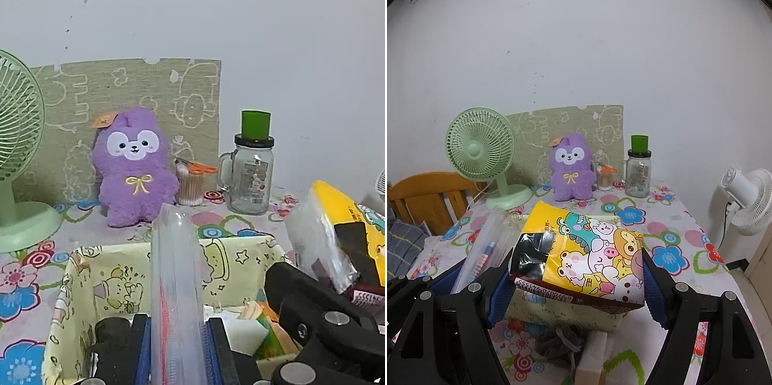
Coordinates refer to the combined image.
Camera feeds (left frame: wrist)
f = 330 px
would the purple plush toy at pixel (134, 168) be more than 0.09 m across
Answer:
Yes.
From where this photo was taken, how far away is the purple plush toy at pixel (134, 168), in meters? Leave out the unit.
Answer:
0.528
